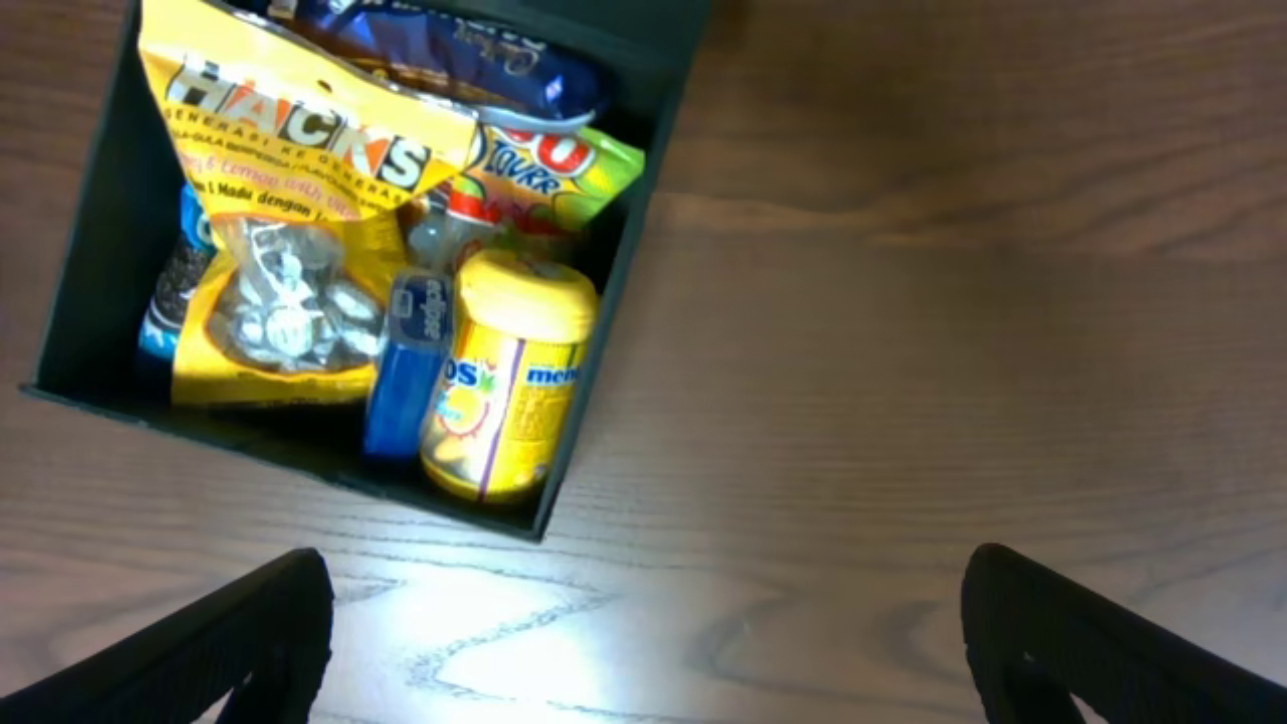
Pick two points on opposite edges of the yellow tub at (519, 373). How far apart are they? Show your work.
Actual span ≈ 9.6 cm
Opposite edges: (479, 502), (533, 260)
Span in the image = √((533 − 479)² + (502 − 260)²) = 248 px
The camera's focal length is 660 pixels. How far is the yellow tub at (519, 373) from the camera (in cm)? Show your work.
Depth = focal length × actual span ÷ span in the image = 660 × 9.6 ÷ 248 = 25.5 cm
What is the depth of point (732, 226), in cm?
32.0
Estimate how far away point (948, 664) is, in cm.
33.4
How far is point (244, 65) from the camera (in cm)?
23.3
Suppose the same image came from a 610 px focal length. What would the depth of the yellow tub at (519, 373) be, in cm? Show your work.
Depth = focal length × actual span ÷ span in the image = 610 × 9.6 ÷ 248 = 23.6 cm
